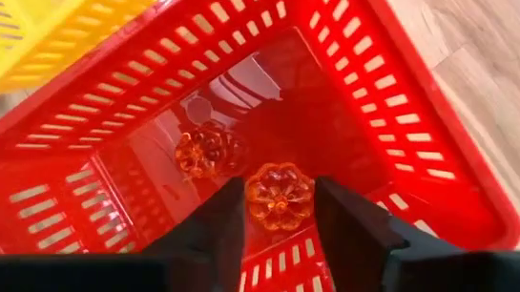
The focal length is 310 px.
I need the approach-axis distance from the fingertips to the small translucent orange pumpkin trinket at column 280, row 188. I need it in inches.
0.6 inches
